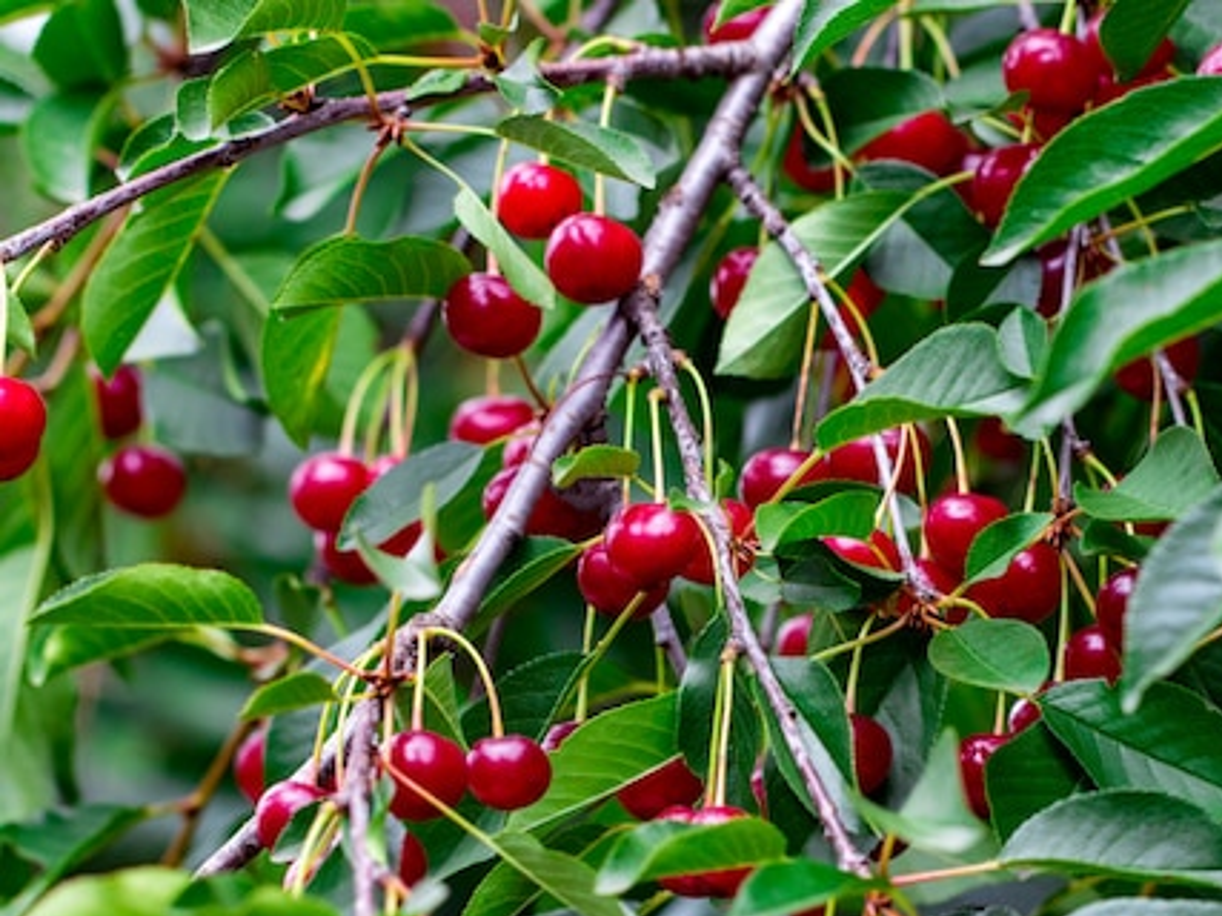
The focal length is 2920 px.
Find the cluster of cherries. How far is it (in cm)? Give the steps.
Position in the image: (565, 261)
Endpoints: (459, 344), (590, 213)
Size in pixels = √((590 - 459)² + (344 - 213)²) = 185 px
True size ≈ 4.1 cm
Distance = focal length · true size / size in pixels = 2920 · 4.1 / 185 = 64.7 cm
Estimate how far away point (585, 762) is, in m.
0.58
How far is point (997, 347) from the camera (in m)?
0.57
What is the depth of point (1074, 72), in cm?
64.3
